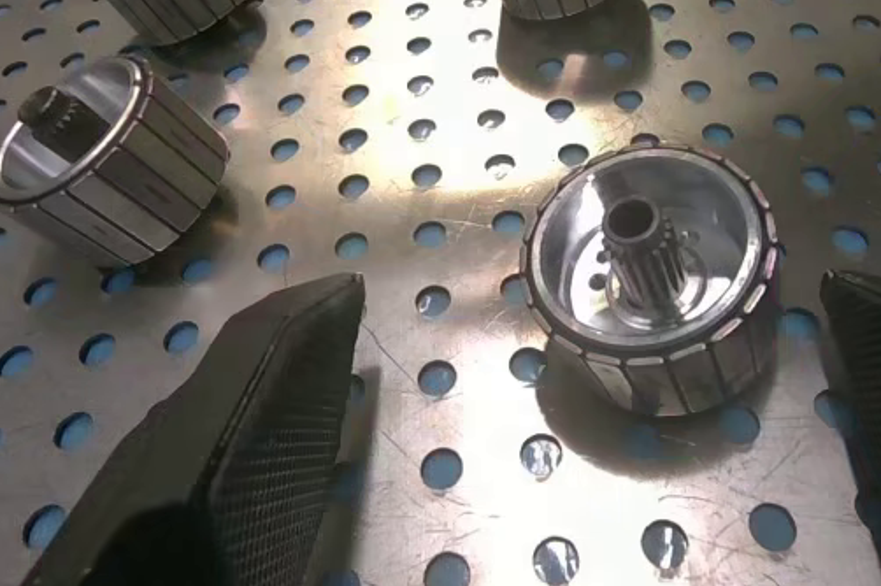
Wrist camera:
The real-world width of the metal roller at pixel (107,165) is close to 1.4 inches.
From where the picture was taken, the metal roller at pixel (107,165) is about 4.6 inches away.
